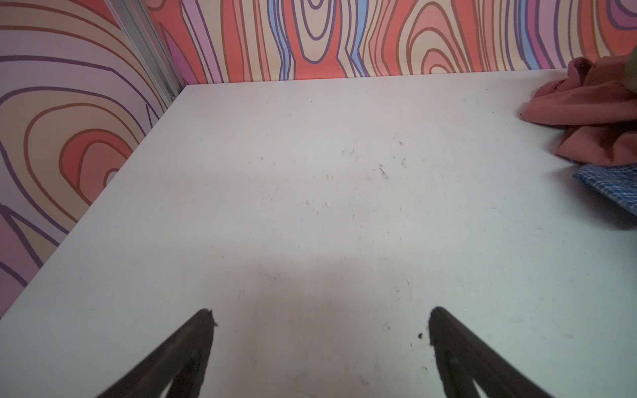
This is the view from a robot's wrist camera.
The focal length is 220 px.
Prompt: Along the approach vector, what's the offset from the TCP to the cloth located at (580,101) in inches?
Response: 7.8 in

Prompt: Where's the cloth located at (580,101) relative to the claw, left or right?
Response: right

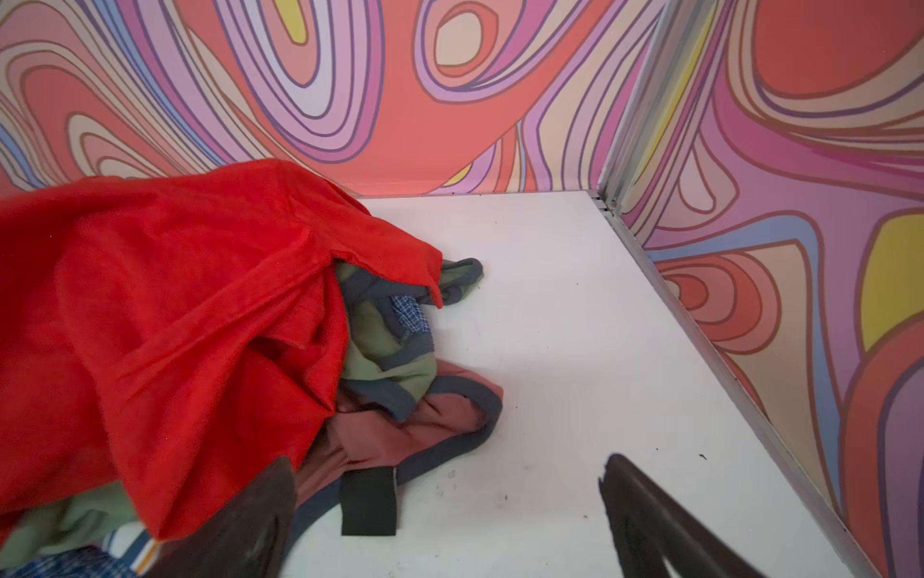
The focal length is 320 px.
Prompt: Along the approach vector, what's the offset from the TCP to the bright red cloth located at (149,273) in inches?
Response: 3.4 in

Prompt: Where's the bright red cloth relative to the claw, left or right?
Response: left

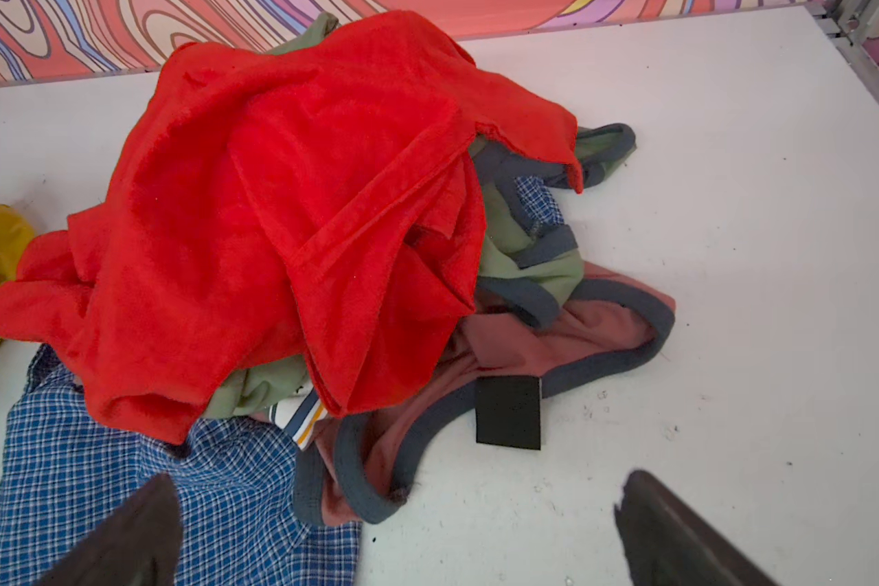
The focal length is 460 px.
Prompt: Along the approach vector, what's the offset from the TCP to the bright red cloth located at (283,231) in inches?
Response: 5.1 in

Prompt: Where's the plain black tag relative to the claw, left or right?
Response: right

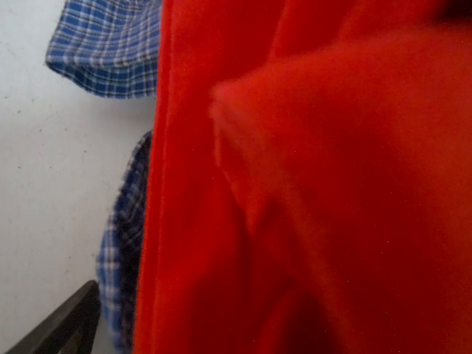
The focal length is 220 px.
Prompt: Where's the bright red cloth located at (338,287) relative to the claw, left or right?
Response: right

